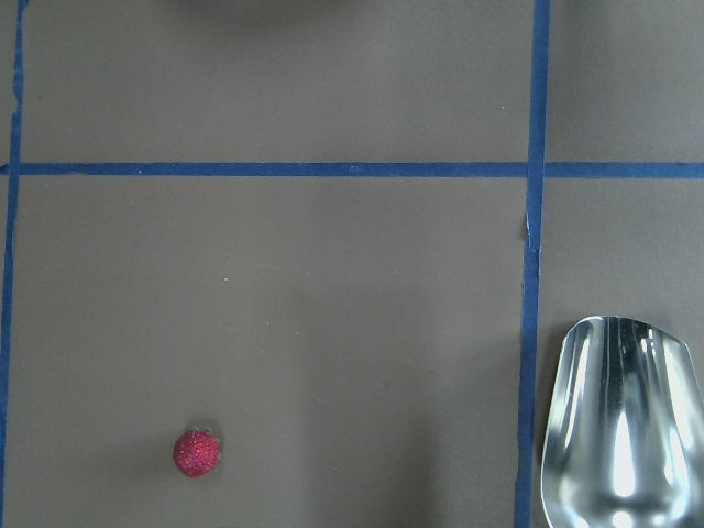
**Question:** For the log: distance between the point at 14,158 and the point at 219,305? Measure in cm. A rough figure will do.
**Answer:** Approximately 21 cm.

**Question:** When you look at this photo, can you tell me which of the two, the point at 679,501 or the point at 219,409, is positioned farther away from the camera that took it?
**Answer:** My answer is the point at 219,409.

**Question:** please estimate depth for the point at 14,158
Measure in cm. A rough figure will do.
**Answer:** 41 cm.

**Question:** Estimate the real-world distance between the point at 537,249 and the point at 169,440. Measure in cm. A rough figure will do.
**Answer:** Looks like 30 cm.

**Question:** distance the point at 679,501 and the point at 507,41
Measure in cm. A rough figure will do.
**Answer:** It comes to 31 cm.

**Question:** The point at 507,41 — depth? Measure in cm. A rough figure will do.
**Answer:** Somewhere near 34 cm.

